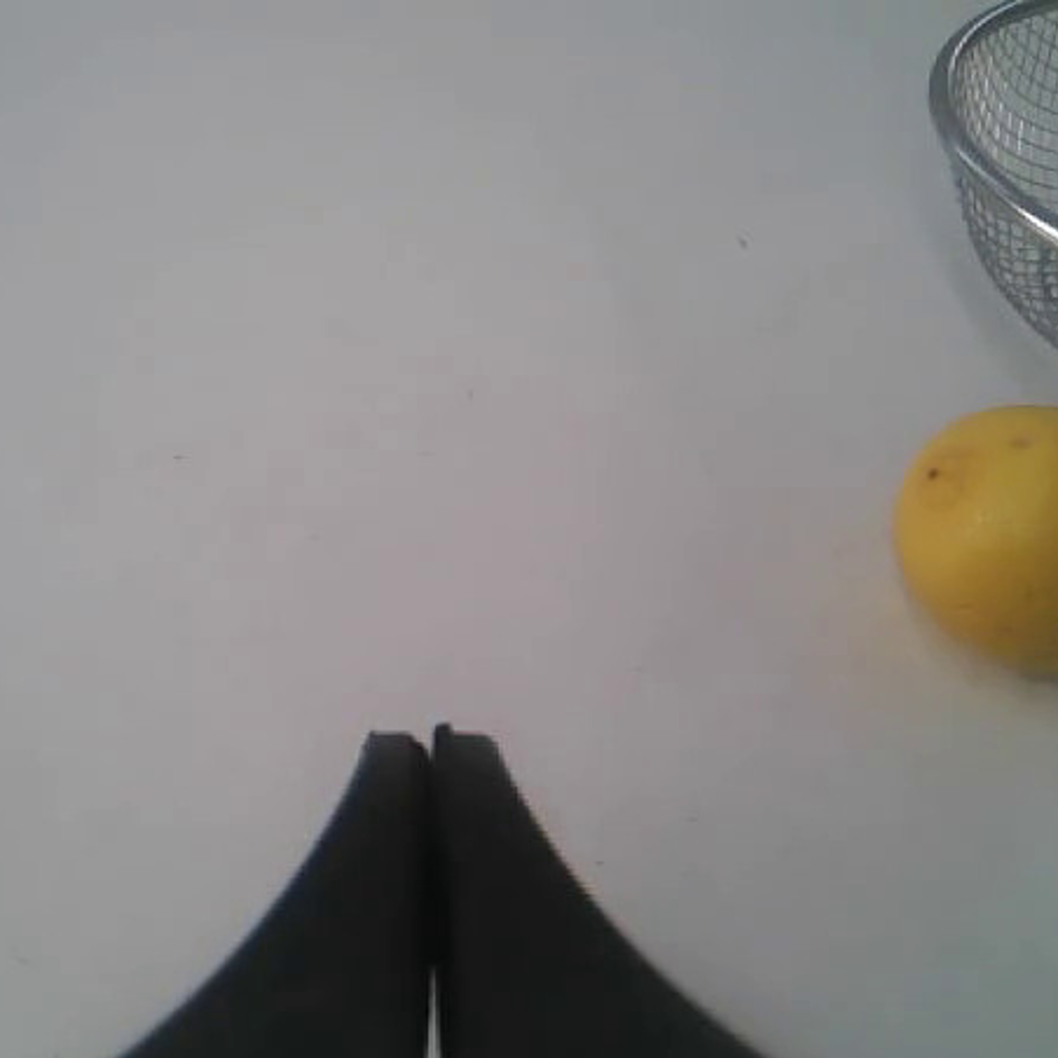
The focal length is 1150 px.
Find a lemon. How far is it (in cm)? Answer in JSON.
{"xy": [1033, 534], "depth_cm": 23.0}
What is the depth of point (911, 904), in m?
0.228
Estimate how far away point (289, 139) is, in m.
0.451
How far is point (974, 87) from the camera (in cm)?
37.3
